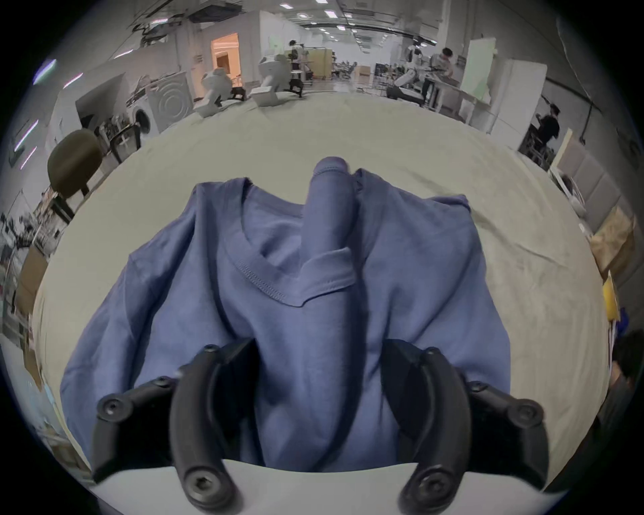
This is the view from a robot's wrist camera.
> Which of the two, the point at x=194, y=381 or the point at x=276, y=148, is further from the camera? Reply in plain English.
I think the point at x=276, y=148.
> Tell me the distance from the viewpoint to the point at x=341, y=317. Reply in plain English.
Maybe 10.9 cm.
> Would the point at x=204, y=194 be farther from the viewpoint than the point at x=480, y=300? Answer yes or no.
Yes
